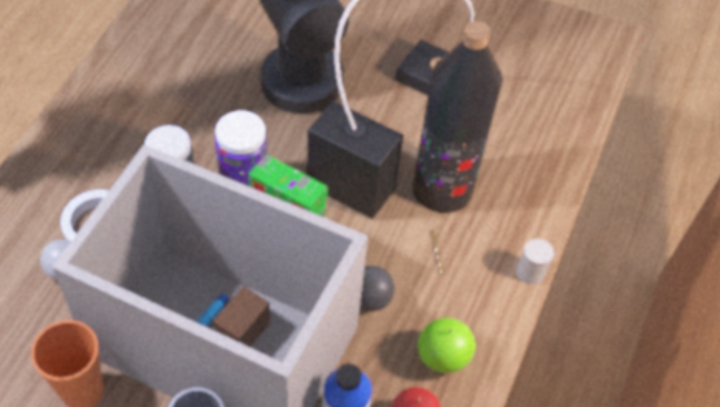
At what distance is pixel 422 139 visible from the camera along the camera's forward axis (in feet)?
4.342

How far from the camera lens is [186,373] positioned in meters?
1.121

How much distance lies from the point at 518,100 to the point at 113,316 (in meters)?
0.750

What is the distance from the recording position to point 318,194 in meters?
1.183

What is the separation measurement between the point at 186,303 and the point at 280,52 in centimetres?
41.3

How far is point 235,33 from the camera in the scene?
5.237 feet

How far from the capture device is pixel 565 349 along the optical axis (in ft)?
6.564

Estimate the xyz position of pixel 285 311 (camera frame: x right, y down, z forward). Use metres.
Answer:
(-0.100, 0.146, 1.291)

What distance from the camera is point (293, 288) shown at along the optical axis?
1.253 meters

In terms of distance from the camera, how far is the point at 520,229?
1.396 m

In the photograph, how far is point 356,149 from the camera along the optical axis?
1.301m

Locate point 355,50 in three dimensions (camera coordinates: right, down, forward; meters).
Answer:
(-0.010, -0.246, 1.586)
